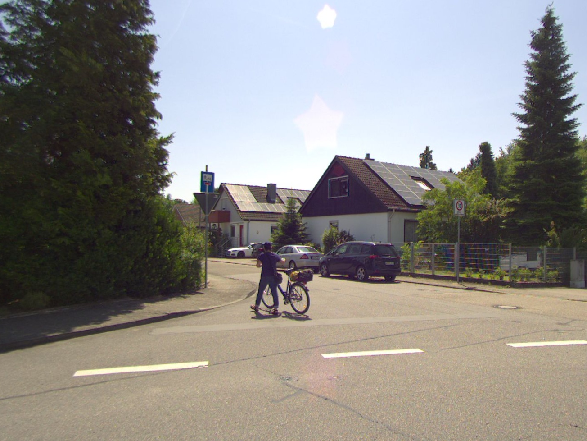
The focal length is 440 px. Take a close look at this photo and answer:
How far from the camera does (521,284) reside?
51.3 ft

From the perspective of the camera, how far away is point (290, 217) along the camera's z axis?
3304 centimetres

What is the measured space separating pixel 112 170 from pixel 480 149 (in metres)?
46.9

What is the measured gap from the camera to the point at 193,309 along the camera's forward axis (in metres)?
9.89

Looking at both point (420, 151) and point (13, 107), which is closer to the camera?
point (13, 107)

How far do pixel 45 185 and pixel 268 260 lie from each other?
197 inches

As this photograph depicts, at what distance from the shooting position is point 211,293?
1229 cm

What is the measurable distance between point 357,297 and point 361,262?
21.6ft

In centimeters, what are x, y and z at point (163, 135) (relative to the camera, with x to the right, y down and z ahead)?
(-314, -198, 1128)

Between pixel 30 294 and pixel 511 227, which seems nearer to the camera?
pixel 30 294

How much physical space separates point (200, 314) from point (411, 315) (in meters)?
4.34

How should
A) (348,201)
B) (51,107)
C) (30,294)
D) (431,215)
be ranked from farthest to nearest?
(348,201) > (431,215) > (51,107) > (30,294)

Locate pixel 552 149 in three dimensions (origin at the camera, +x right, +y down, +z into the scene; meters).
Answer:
(13.47, -3.53, 21.95)

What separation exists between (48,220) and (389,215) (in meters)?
20.3

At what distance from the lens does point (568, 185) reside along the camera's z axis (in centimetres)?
2080

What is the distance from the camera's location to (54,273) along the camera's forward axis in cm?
954

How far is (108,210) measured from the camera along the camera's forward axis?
10125 mm

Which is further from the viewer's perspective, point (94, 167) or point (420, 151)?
point (420, 151)

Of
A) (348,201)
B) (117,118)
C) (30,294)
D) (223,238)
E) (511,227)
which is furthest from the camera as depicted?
(223,238)

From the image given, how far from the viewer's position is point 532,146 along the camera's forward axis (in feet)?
75.7

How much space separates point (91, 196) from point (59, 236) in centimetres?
104

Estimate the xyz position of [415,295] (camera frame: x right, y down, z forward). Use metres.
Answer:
(3.56, 2.09, 12.59)

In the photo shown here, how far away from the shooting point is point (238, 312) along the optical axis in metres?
9.41
